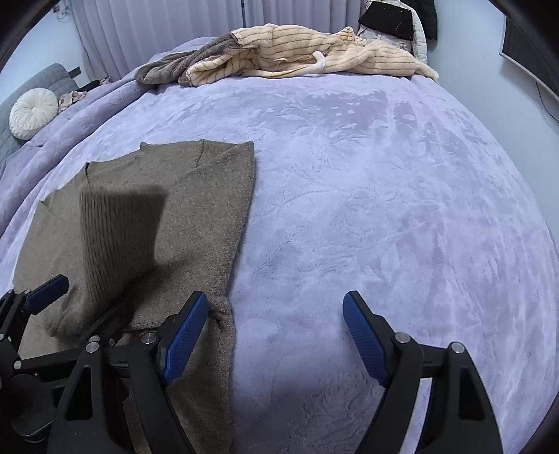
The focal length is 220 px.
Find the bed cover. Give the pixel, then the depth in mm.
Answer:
(384, 196), 179 mm

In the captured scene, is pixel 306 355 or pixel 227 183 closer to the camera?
pixel 306 355

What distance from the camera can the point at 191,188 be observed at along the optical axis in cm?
18.9

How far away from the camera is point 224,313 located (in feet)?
0.425

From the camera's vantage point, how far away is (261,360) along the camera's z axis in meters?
0.118

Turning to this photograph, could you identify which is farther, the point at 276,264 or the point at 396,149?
the point at 396,149

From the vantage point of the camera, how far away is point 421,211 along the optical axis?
0.538 ft

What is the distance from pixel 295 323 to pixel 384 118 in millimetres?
292

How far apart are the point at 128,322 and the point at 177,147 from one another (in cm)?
20.1

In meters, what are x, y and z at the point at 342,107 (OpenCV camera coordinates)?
(0.100, -0.190, 0.257)

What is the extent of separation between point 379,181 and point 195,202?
17.6 centimetres

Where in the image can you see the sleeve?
[119,231]

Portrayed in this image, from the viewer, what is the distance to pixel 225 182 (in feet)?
0.607

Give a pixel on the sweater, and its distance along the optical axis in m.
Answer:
(210, 196), 0.181 m

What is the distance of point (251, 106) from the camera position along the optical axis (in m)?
0.261

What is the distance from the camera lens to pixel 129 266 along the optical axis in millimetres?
113

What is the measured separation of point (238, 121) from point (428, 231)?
0.252 metres

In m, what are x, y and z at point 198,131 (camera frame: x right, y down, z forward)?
(-0.100, -0.142, 0.247)

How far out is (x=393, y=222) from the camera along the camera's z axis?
0.536 ft

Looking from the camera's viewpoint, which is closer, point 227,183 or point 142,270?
point 142,270
